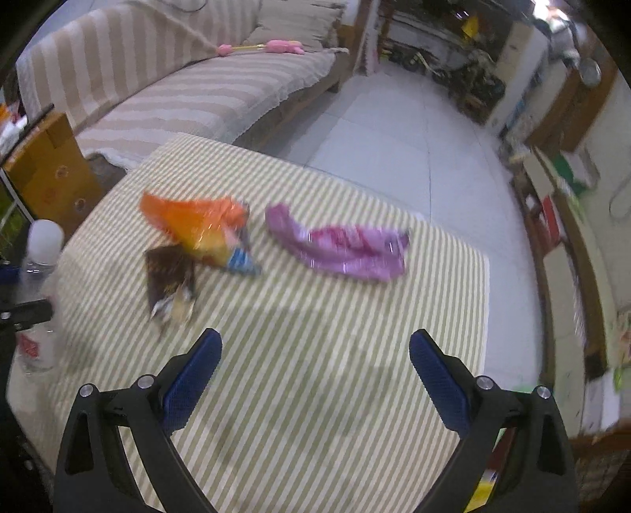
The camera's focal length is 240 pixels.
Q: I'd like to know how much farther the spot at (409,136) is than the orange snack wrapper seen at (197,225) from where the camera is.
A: Relative to the orange snack wrapper seen at (197,225), the spot at (409,136) is further back by 1139 mm.
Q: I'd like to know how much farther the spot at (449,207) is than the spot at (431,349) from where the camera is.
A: Relative to the spot at (431,349), the spot at (449,207) is further back by 929 mm.
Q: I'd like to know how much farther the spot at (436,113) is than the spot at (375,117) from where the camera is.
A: Relative to the spot at (375,117), the spot at (436,113) is further back by 361 mm.
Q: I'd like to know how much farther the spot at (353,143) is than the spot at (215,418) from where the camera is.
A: Relative to the spot at (215,418), the spot at (353,143) is further back by 984 mm.
